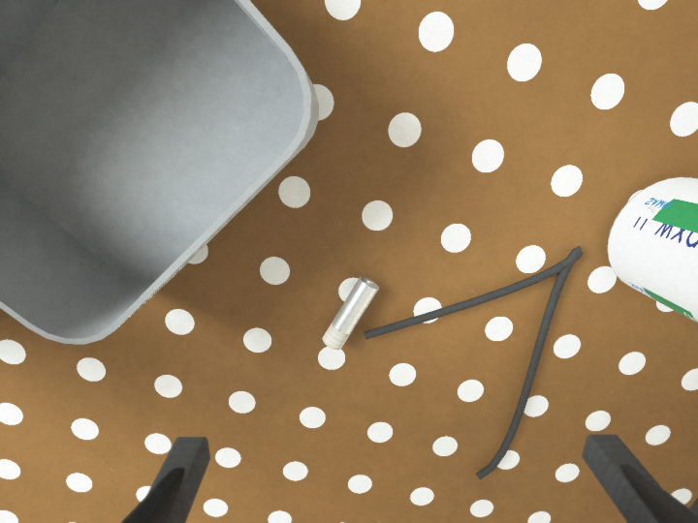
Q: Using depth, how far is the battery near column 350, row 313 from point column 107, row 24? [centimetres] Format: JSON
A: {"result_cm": 20.5}
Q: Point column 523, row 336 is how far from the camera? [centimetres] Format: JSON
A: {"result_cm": 27.7}
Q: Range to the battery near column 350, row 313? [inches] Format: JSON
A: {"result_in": 9.9}
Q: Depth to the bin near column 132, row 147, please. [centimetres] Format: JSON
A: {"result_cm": 22.6}
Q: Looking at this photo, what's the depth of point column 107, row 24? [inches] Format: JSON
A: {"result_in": 8.1}
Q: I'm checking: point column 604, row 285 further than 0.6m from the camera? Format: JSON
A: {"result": false}
